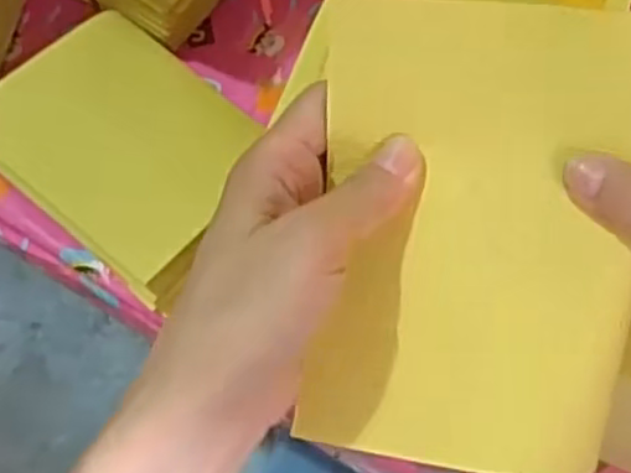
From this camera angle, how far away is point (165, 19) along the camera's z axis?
53.4 cm

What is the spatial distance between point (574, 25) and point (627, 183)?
56 mm

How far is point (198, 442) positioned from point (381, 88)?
0.130 m

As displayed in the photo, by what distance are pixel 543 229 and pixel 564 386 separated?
5.5 centimetres

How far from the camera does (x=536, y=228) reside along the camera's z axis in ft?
0.939

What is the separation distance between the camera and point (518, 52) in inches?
10.72

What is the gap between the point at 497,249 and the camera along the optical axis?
291mm

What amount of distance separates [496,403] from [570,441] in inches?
1.12

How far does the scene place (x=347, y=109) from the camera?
29.6 cm

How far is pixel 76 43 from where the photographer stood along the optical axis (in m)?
0.534

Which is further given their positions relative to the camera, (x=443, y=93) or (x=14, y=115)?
(x=14, y=115)

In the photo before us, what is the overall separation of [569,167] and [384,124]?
0.068m

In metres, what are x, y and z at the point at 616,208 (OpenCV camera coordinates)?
(0.099, -0.009, 0.262)

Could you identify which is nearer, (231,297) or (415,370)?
(231,297)

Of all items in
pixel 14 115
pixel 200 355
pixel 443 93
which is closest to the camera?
pixel 200 355

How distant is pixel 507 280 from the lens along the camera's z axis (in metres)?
0.291

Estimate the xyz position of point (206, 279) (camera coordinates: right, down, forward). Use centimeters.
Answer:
(-3.2, 1.2, 26.5)

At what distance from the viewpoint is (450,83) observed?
0.933 feet

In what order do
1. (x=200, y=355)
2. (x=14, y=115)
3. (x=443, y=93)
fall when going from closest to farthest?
(x=200, y=355)
(x=443, y=93)
(x=14, y=115)

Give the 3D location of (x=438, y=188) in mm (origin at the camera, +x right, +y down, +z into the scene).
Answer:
(45, -17, 296)

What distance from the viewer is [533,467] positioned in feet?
0.934

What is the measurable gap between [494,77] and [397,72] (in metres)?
0.034
